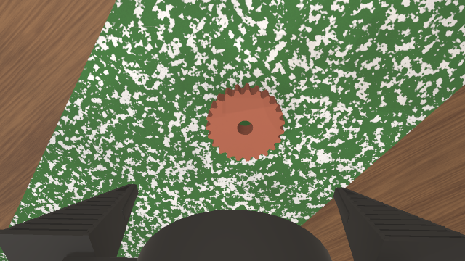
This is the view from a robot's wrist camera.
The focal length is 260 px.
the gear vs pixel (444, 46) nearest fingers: the gear
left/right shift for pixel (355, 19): right: 7.4cm
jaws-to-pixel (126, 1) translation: left: 7.0cm, up: 8.9cm, forward: 7.3cm
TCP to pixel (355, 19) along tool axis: 7.0cm
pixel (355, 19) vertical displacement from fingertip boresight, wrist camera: up: 7.9cm
